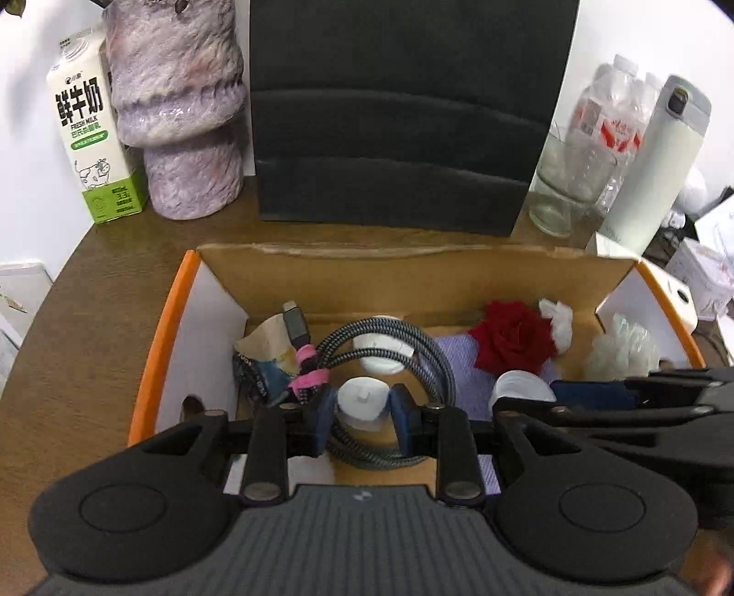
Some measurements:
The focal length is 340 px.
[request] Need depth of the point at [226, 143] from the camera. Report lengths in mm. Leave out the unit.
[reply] 288
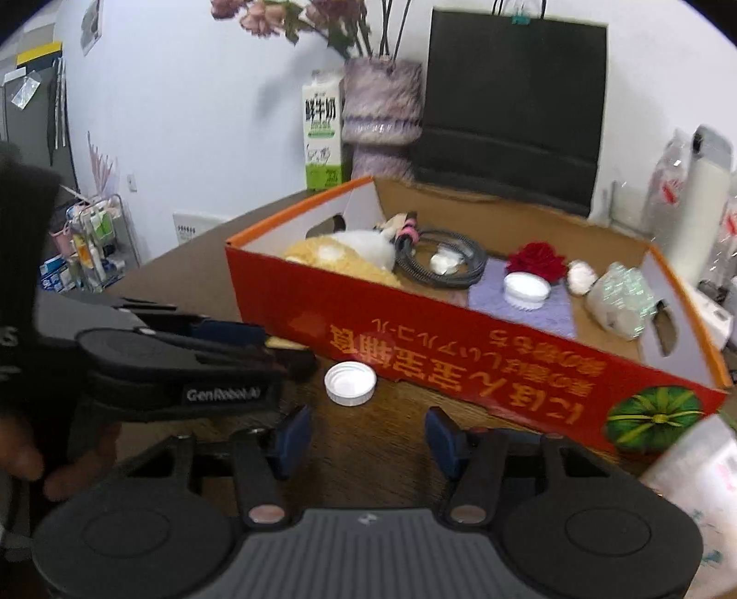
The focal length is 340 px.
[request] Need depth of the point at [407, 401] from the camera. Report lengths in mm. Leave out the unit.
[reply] 200
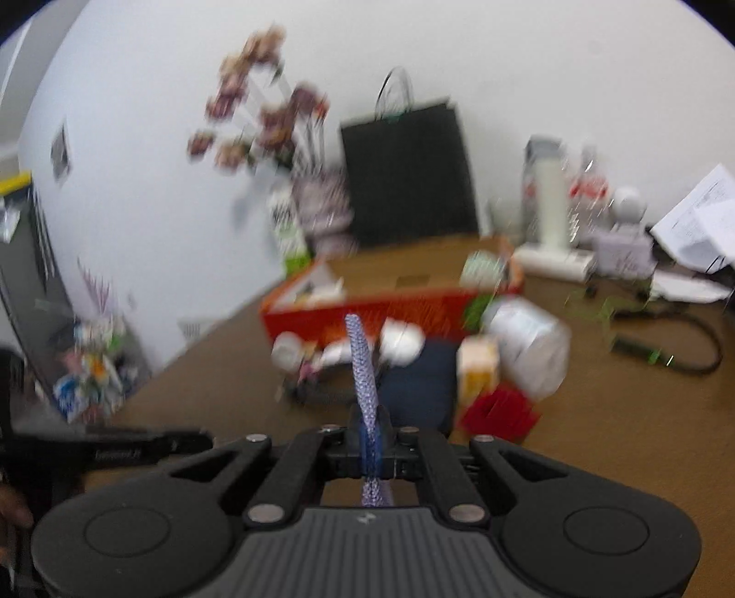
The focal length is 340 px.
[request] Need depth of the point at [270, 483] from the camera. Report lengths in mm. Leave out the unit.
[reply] 65
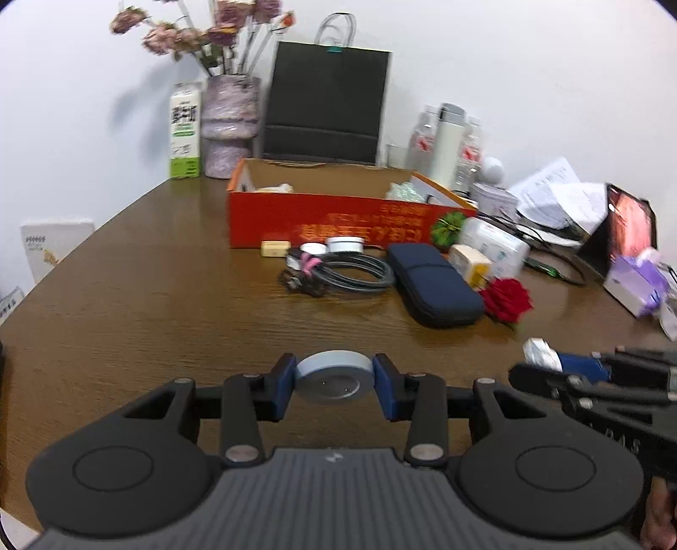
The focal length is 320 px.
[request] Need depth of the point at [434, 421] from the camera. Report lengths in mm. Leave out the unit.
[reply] 72
